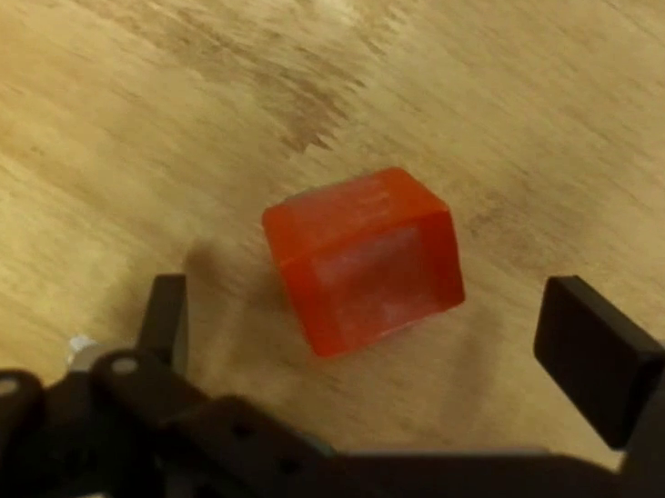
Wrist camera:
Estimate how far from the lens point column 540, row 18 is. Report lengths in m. 0.18 m
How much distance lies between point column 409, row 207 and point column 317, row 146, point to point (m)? 0.04 m
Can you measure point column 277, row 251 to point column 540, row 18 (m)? 0.10 m
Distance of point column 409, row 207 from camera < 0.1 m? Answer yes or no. No
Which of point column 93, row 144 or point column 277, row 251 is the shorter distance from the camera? Point column 277, row 251
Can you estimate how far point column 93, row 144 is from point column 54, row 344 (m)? 0.06 m
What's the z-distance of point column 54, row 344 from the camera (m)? 0.18 m
